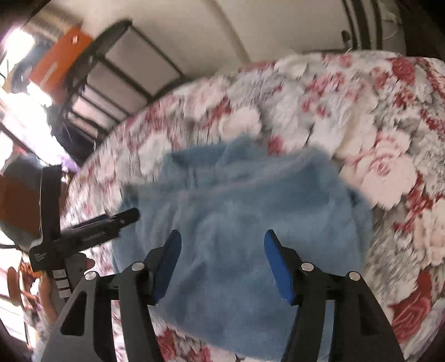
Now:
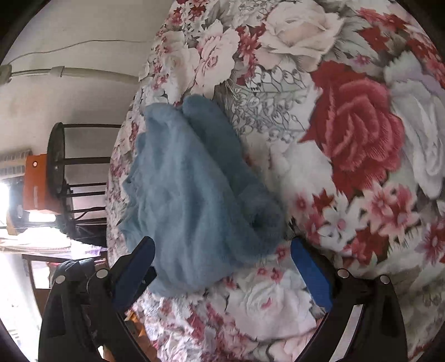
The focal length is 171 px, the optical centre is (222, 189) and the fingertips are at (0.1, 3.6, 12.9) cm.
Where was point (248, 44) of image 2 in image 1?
[417, 204]
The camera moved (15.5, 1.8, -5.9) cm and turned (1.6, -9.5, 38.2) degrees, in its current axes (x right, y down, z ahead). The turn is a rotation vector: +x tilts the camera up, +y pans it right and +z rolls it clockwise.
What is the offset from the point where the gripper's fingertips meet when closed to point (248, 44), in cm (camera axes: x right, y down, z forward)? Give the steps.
Same point in image 1: (417, 204)
Lens distortion: too large to triangulate
Depth ~ 11.4 cm
Right of the camera ~ 2.4 cm
Down from the camera ~ -13.3 cm
From the fingertips = (right, down, depth) - fingertips = (2.4, -13.3, 11.4) - (0.1, 3.6, 12.9) = (2.3, -16.9, -1.5) cm
If I closed now, would that point be between the fingertips? no
